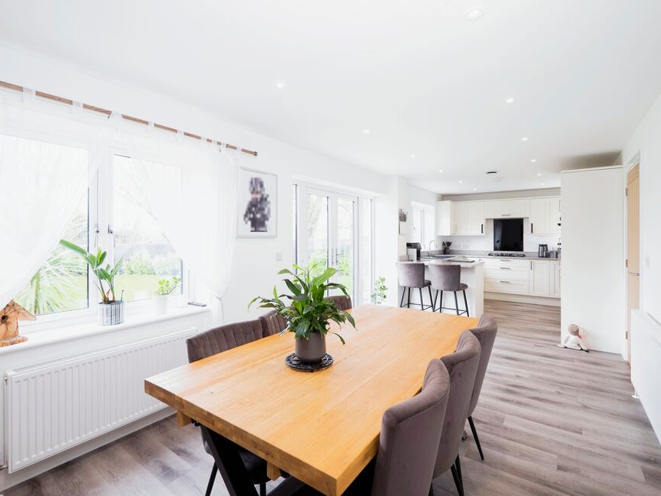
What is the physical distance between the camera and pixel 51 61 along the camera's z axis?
6.67 feet

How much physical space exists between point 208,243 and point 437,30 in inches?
87.5

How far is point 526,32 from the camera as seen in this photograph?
176 cm

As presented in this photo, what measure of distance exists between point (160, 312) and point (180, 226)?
688 millimetres

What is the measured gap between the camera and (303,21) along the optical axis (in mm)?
1671

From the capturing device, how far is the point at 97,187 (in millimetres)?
2381

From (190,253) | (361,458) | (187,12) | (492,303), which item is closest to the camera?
(361,458)

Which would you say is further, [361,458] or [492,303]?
[492,303]

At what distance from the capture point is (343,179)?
15.4 feet

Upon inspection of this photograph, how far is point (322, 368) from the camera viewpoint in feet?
5.19

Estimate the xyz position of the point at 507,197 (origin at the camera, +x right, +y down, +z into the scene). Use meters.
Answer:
(4.08, -1.16, 7.85)

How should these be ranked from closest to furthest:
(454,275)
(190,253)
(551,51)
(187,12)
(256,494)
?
(256,494) → (187,12) → (551,51) → (190,253) → (454,275)

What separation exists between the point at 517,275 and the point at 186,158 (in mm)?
6841

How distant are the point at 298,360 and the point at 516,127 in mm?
3049

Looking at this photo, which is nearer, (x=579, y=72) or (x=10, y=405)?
(x=10, y=405)

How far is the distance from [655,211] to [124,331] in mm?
4011

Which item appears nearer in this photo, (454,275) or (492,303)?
(454,275)

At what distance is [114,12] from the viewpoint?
161cm

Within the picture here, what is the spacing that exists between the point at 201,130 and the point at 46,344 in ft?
6.19

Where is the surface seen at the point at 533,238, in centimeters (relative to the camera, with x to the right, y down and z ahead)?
(452, -21, 762)

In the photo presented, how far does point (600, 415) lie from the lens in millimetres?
2622

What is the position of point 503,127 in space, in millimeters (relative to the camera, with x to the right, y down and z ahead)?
(1651, -1156, 3262)

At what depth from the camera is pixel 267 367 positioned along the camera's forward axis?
1591mm
